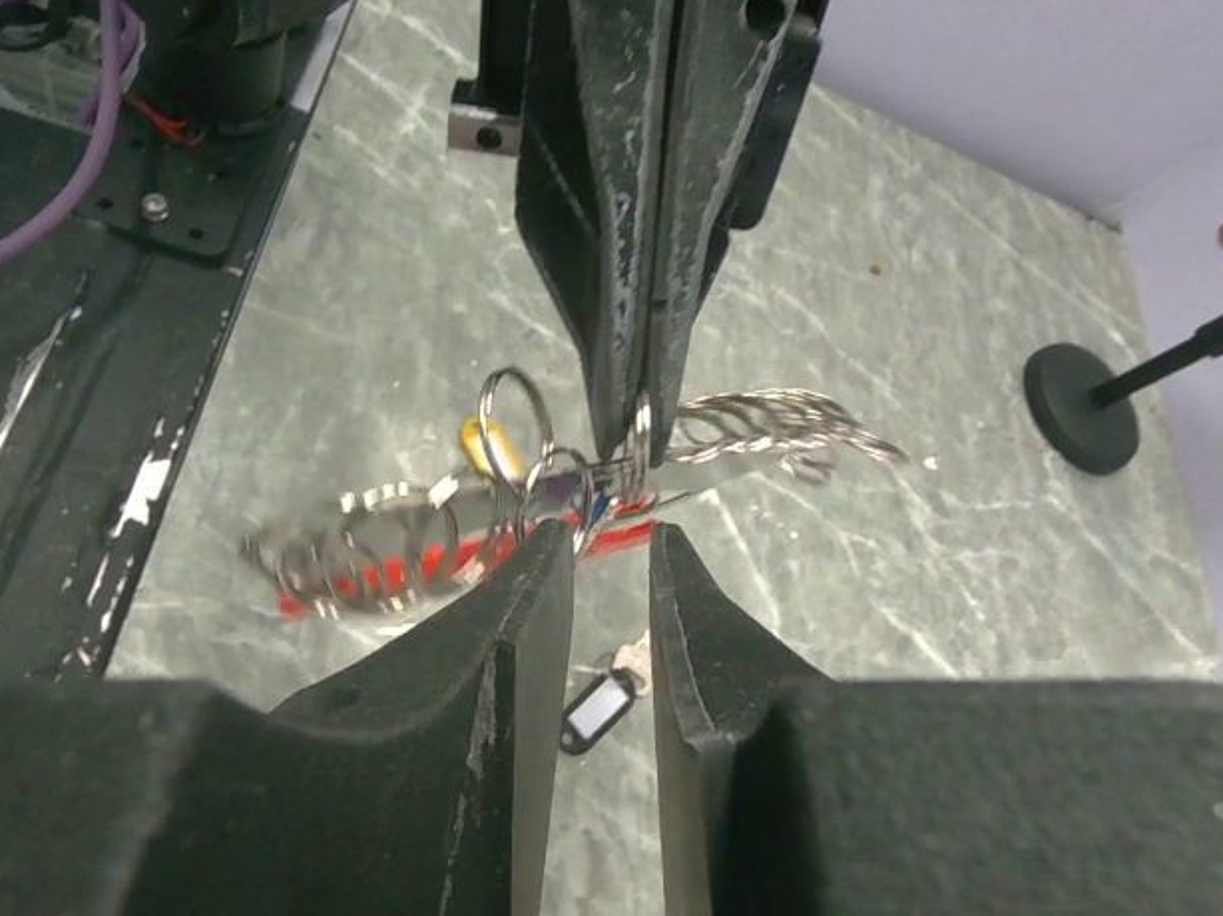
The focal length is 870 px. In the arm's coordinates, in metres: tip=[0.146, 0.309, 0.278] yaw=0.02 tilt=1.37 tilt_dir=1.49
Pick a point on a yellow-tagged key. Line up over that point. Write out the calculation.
Yellow-tagged key: pixel (473, 427)
Where the gripper would land: (352, 741)
Gap right in the picture ≈ 0.038 m
Gap up in the picture ≈ 0.157 m
Picture right, in the arm's axes = (cos(yaw), sin(yaw)) = (cos(0.02), sin(0.02)) = (1.000, 0.020)
Picture up, in the arm's axes = (-sin(yaw), cos(yaw)) = (-0.020, 1.000)
Move = gap right · picture right + gap up · picture up = 0.038 · (1.000, 0.020) + 0.157 · (-0.020, 1.000) = (0.035, 0.158) m
Target = tip + move = (0.146, 0.309) + (0.035, 0.158) = (0.181, 0.467) m
Length of the move = √(0.035² + 0.158²) = 0.162 m
Lined up before moving (within 0.02 m)? 0.162 ≥ 0.02, so no
